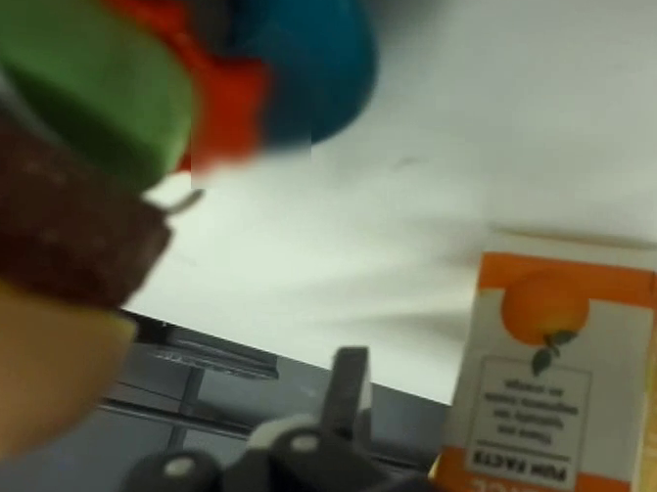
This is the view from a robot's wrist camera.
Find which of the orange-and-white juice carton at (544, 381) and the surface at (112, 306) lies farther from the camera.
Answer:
orange-and-white juice carton at (544, 381)
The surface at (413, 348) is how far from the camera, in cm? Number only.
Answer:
35.9
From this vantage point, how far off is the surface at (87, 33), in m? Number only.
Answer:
0.068
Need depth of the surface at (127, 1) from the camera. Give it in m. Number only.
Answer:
0.069
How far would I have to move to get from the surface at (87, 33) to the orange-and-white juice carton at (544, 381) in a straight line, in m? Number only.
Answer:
0.106
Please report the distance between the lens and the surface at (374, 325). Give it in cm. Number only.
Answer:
32.4
